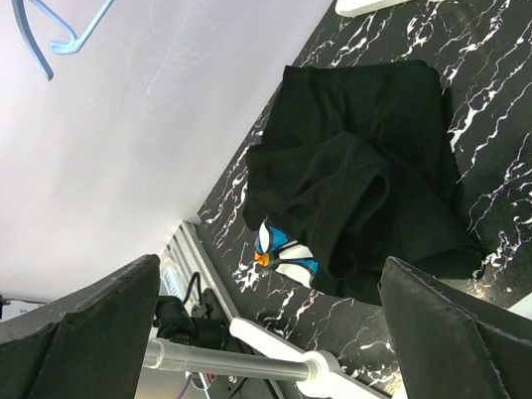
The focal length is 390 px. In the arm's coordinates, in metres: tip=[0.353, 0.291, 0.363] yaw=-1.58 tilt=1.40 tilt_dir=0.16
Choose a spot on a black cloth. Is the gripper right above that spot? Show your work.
Black cloth: at (353, 174)
Where the gripper would land: (519, 348)
Gap right in the image: about -0.072 m
Gap up in the image: about 0.163 m
Image right, in the arm's axes = (cos(yaw), sin(yaw)) = (cos(-1.58), sin(-1.58)) = (-0.009, -1.000)
Image up, in the arm's axes = (-sin(yaw), cos(yaw)) = (1.000, -0.009)
Move = gap right * image right + gap up * image up = -0.072 * (-0.009, -1.000) + 0.163 * (1.000, -0.009) = (0.164, 0.071) m
New position = tip + move = (0.353, 0.291) + (0.164, 0.071) = (0.517, 0.362) m
Distance to move = sqrt(0.164^2 + 0.071^2) = 0.179 m
Lined up (within 0.02 m)? 0.179 >= 0.02, so no
